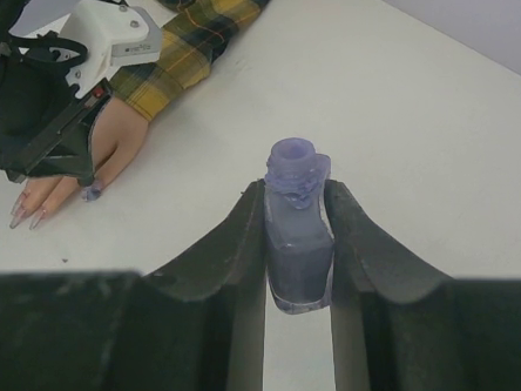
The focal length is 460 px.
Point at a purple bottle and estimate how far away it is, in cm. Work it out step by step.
Pixel: (299, 258)
Edge pixels: (295, 137), (303, 312)
Apparent span = sqrt((303 - 295)**2 + (312 - 137)**2) = 175 px
True span ~ 4.7 cm
Depth = focal length * true span / apparent span = 460 * 4.7 / 175 = 12.4 cm
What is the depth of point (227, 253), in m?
0.089
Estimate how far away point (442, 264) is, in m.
0.414
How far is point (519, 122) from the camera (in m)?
0.510
